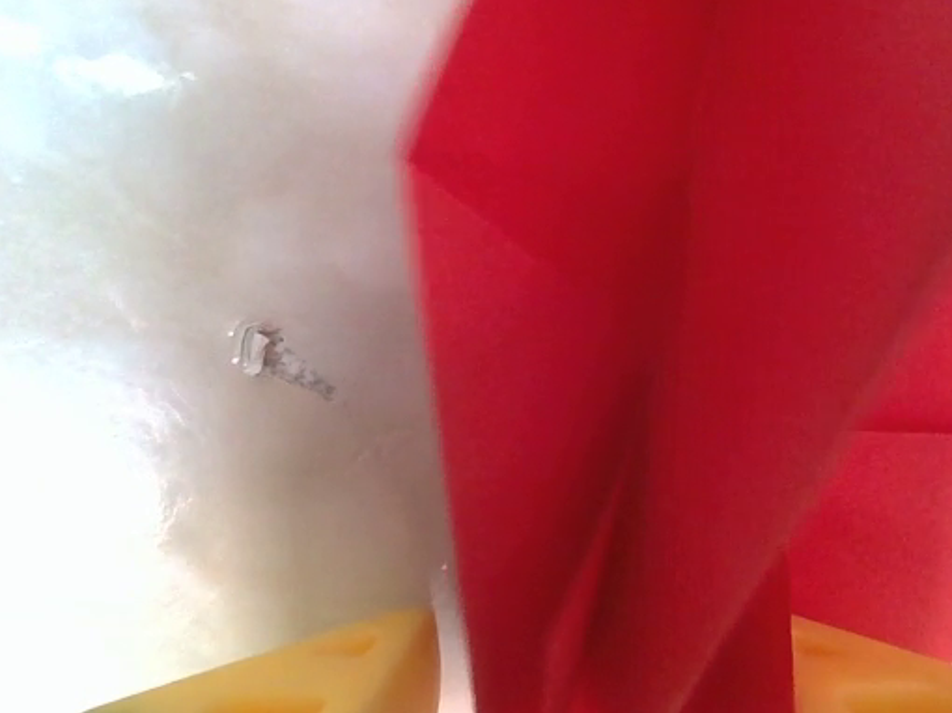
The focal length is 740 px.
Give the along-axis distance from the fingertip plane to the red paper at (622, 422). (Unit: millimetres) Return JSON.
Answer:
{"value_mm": 13}
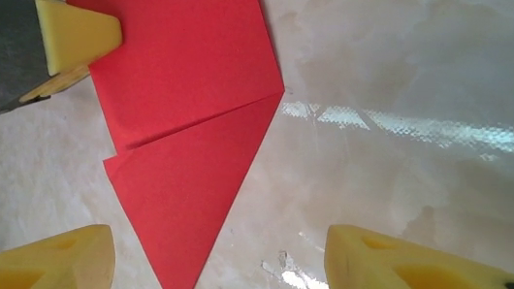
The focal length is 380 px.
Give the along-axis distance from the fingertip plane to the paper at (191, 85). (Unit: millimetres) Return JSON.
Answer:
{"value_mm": 93}
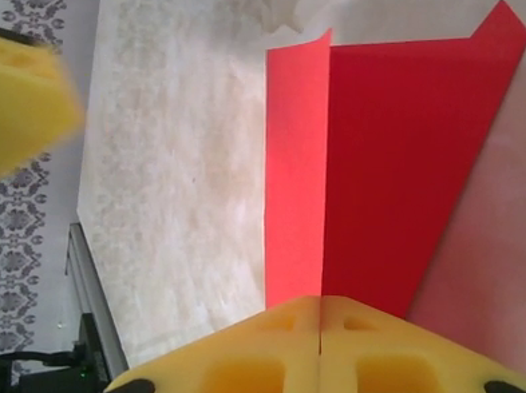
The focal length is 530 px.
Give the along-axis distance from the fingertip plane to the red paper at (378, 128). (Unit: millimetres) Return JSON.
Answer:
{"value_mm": 37}
